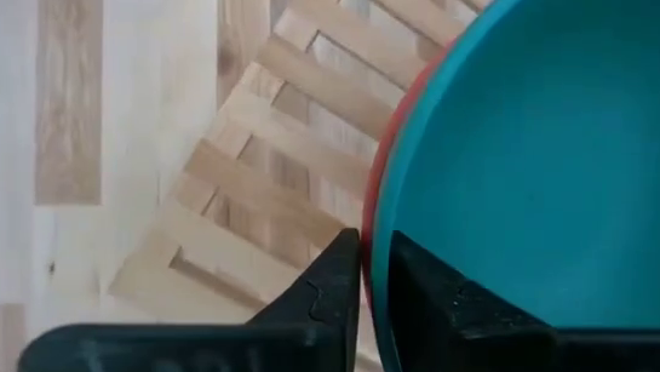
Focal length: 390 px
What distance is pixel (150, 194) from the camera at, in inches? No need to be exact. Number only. 12
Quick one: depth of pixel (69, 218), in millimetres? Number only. 304
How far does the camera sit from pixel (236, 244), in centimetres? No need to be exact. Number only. 16
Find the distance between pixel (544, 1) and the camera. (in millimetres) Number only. 104
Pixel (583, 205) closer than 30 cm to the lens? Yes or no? Yes
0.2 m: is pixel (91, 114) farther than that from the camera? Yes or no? Yes
